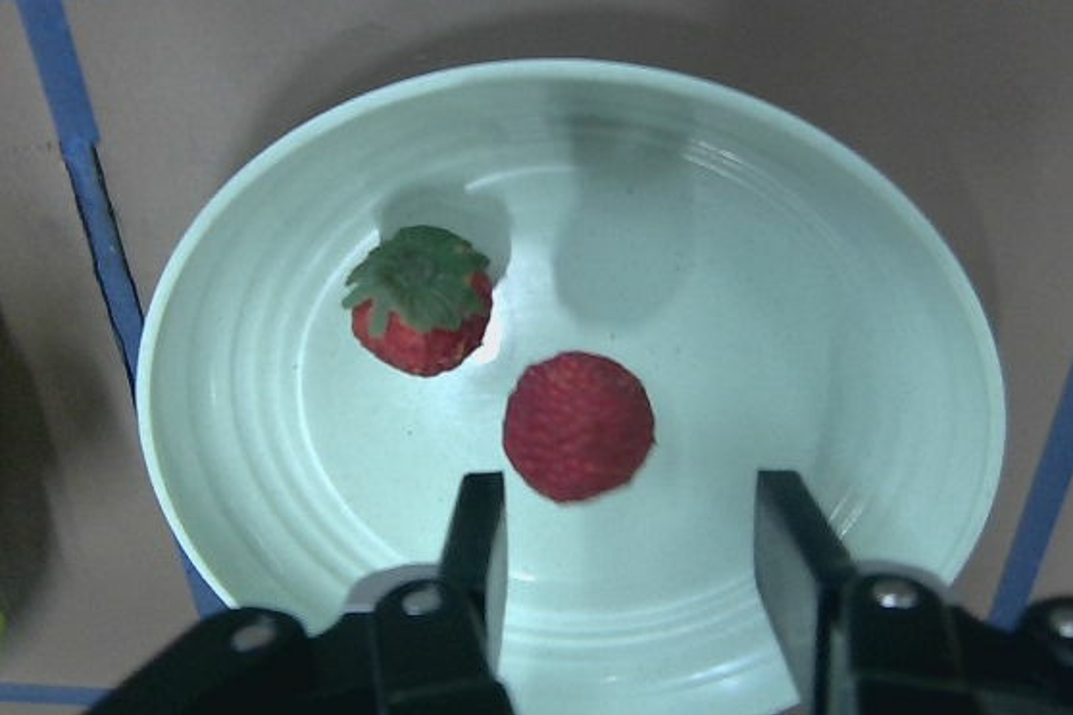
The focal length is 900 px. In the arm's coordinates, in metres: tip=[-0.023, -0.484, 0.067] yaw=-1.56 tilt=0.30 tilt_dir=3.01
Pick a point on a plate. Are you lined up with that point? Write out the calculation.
Plate: pixel (675, 229)
Going straight down, the gripper lands at: (633, 392)
Offset right in the image ≈ 0.009 m
Offset up in the image ≈ 0.029 m
Image right, in the arm's axes = (cos(yaw), sin(yaw)) = (cos(-1.56), sin(-1.56)) = (0.011, -1.000)
Image up, in the arm's axes = (-sin(yaw), cos(yaw)) = (1.000, 0.011)
Move = offset right · image right + offset up · image up = 0.009 · (0.011, -1.000) + 0.029 · (1.000, 0.011) = (0.029, -0.009) m
Goal = tip + move = (-0.023, -0.484) + (0.029, -0.009) = (0.006, -0.493) m
Length of the move = √(0.029² + (-0.009)²) = 0.030 m
Lined up (within 0.02 m)? 0.030 ≥ 0.02, so no
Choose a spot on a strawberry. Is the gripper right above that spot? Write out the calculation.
Strawberry: pixel (577, 425)
Going straight down, the gripper lands at: (633, 392)
Offset right in the image ≈ -0.011 m
Offset up in the image ≈ -0.004 m
Image right, in the arm's axes = (cos(yaw), sin(yaw)) = (cos(-1.56), sin(-1.56)) = (0.011, -1.000)
Image up, in the arm's axes = (-sin(yaw), cos(yaw)) = (1.000, 0.011)
Move = offset right · image right + offset up · image up = -0.011 · (0.011, -1.000) + (-0.004) · (1.000, 0.011) = (-0.004, 0.011) m
Goal = tip + move = (-0.023, -0.484) + (-0.004, 0.011) = (-0.027, -0.473) m
Length of the move = √((-0.004)² + 0.011²) = 0.012 m
Lined up (within 0.02 m)? 0.012 < 0.02, so yes
